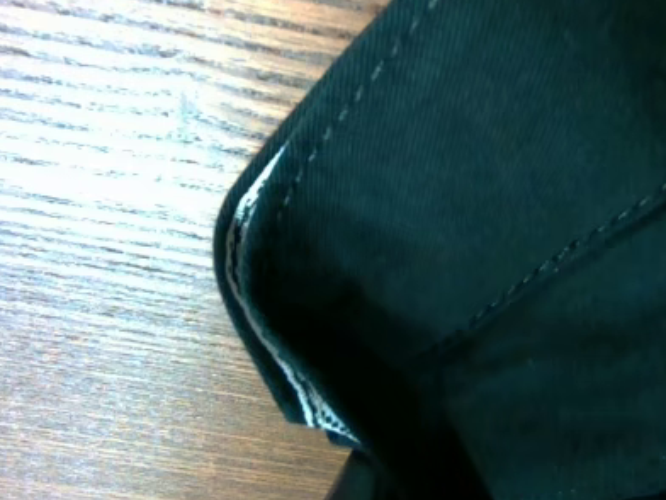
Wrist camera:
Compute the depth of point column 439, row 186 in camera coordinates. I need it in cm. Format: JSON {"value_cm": 6.7}
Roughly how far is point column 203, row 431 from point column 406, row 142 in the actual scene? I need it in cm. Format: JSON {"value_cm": 8.0}
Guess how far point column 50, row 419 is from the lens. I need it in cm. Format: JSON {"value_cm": 12.1}
